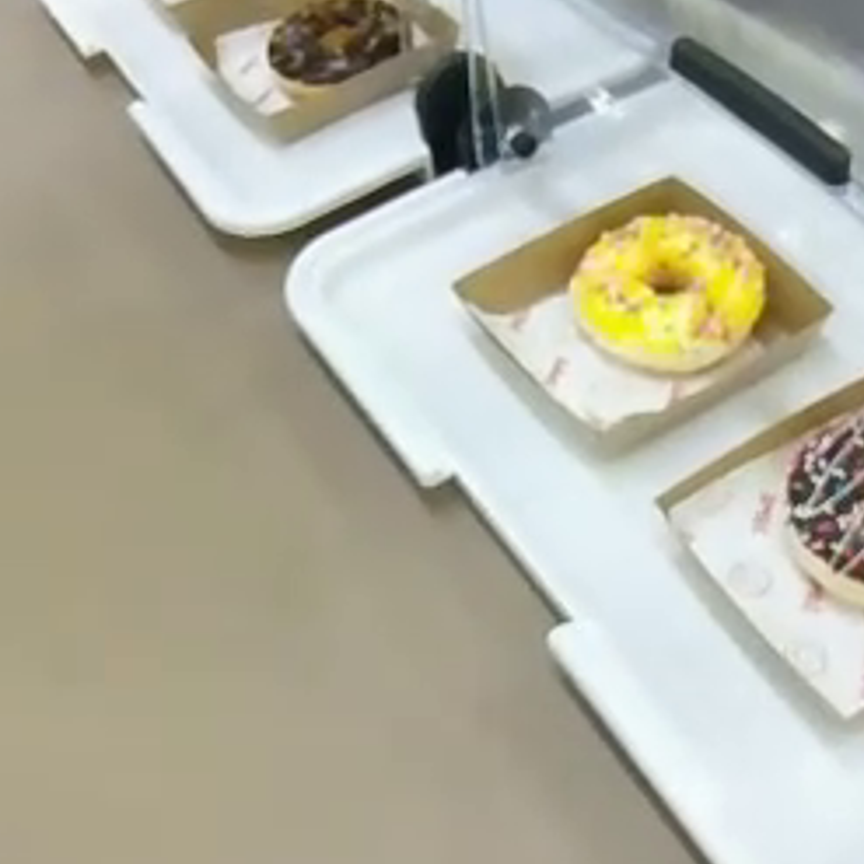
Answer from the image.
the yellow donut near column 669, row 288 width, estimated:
9.4 cm.
